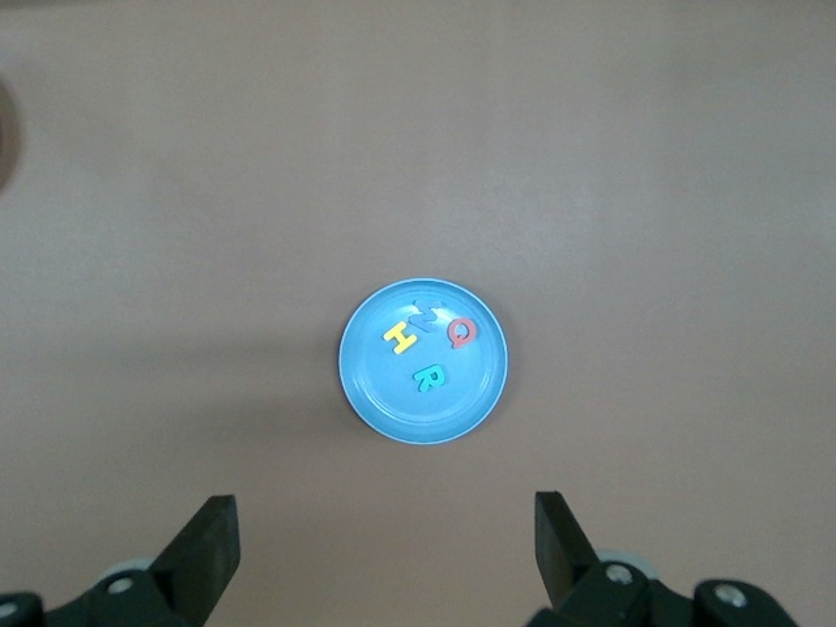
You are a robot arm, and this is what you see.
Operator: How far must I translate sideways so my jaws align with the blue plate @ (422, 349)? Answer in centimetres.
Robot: right 1.7
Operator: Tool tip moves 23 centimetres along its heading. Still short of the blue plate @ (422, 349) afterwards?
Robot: yes
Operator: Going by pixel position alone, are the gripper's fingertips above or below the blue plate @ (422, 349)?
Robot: below
